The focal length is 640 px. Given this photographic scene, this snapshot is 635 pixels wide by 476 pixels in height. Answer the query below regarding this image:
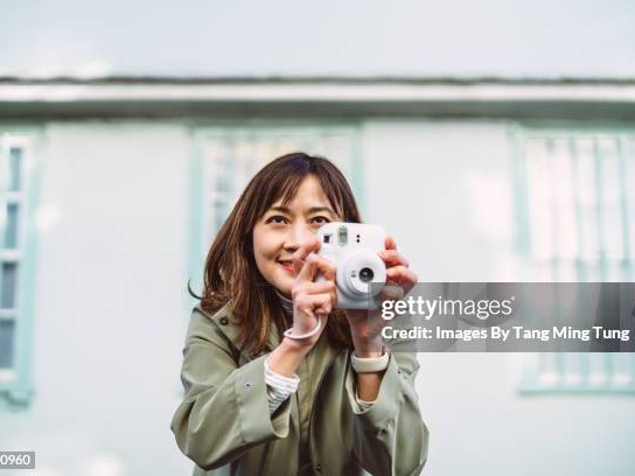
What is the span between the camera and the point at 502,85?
3.60 m

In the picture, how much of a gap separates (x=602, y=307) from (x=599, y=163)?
1437 millimetres

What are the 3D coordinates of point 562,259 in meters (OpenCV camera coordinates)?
(1.47, 0.13, 3.90)

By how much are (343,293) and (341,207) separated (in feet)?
1.03

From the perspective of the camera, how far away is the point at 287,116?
12.4 feet

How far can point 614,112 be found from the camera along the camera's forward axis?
3.83 meters

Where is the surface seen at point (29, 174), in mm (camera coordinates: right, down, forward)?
(-1726, -382, 3828)

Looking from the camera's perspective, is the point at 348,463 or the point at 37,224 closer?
the point at 348,463

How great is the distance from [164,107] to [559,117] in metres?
2.34

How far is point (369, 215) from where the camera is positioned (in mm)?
3808

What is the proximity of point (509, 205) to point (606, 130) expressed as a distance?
757mm

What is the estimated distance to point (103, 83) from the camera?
3.55 m

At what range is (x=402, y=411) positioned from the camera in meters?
1.33

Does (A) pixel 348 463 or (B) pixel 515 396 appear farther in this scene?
(B) pixel 515 396

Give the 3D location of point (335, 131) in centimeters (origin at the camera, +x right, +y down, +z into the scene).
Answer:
(11, -64, 384)

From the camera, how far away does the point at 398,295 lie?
133 cm

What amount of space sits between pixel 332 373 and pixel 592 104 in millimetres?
2943

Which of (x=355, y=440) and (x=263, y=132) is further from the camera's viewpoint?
(x=263, y=132)

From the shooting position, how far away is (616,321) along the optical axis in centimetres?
257

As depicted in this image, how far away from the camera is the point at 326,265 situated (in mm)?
1307

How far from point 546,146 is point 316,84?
148 centimetres
